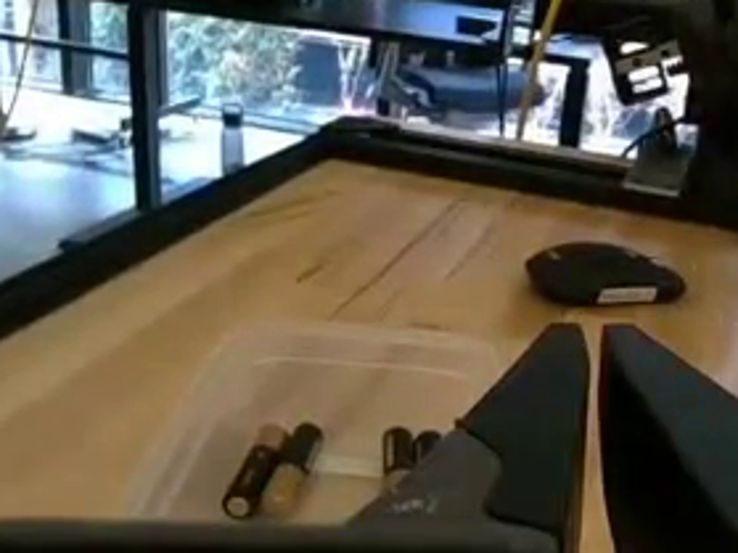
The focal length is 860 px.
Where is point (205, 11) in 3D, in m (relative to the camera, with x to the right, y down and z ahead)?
(-0.407, -0.674, 2.225)

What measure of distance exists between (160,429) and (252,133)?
3.010 meters

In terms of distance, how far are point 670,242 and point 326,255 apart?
28.9 cm

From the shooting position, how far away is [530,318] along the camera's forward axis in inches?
21.90

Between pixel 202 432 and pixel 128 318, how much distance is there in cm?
16.0

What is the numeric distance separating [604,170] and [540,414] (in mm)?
765

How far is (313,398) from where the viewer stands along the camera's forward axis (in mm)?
434

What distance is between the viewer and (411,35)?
207.4 centimetres

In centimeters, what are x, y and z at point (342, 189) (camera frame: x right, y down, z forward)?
(-2.1, -7.9, 77.4)

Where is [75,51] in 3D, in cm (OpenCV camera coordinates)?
(-111.8, -88.0, 349.2)

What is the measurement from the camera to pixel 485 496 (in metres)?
0.066

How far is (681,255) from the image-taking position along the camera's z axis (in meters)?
0.673

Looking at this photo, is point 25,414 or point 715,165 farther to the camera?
point 715,165

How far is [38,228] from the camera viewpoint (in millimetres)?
2806

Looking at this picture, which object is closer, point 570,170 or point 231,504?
point 231,504

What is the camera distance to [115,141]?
3508 millimetres

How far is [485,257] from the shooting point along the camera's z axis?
0.642 metres

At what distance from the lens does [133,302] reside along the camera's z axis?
22.13 inches

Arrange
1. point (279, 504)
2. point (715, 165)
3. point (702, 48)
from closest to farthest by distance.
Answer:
1. point (279, 504)
2. point (702, 48)
3. point (715, 165)

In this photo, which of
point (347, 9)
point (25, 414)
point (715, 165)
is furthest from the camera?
point (347, 9)

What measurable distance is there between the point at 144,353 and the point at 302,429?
14.2 cm

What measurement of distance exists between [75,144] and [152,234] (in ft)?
10.014
